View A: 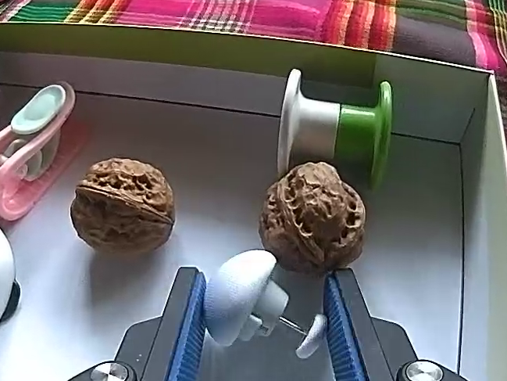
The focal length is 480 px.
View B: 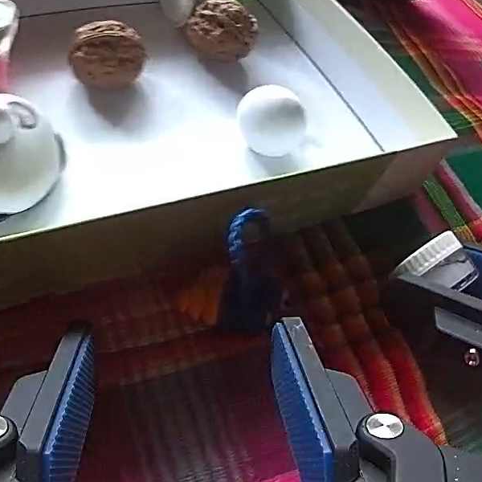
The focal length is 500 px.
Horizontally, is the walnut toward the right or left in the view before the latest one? left
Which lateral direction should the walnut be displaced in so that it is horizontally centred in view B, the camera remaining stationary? right
